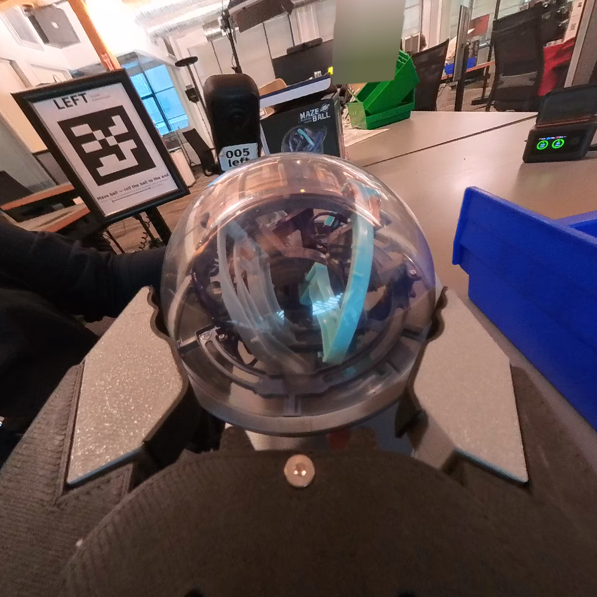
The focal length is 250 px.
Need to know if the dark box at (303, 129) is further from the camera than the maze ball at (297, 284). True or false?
true
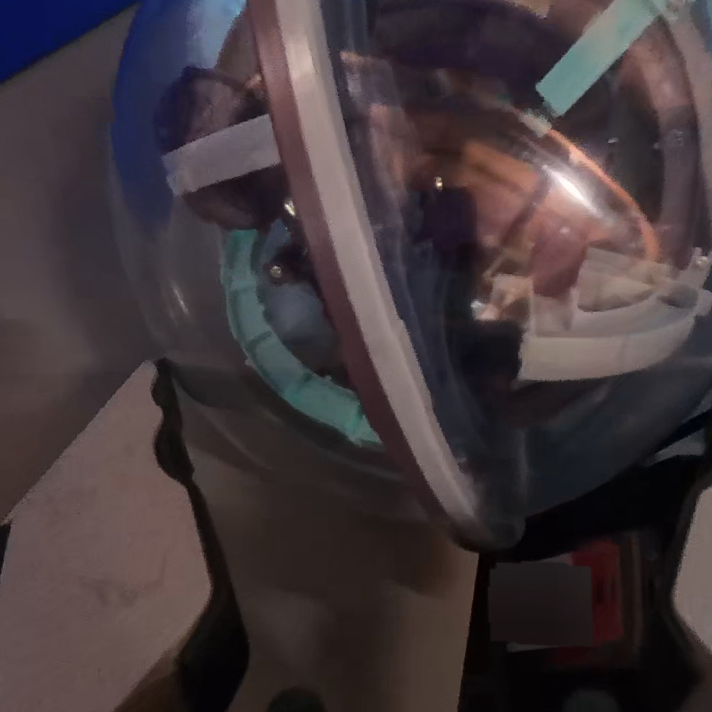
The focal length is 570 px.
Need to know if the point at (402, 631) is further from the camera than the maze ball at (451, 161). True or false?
true
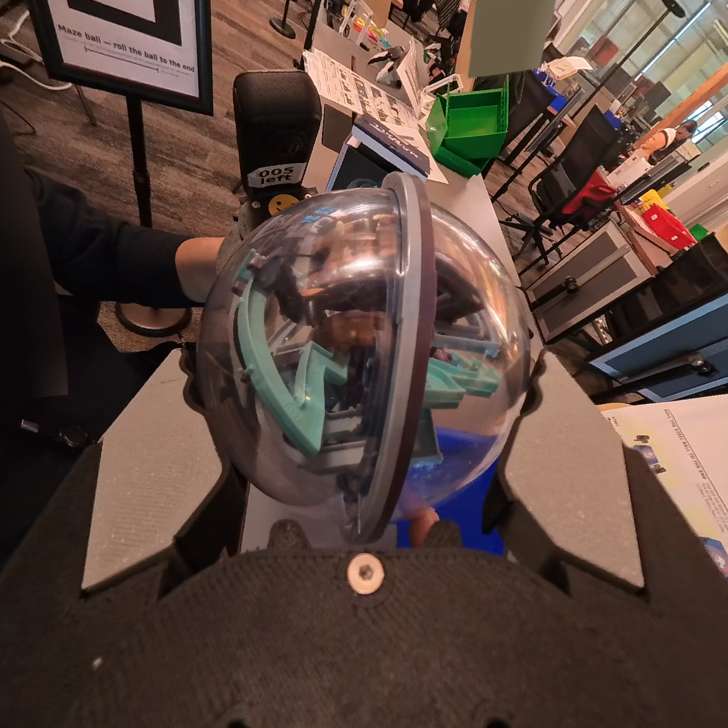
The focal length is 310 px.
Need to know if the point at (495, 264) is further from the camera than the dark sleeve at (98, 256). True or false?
false
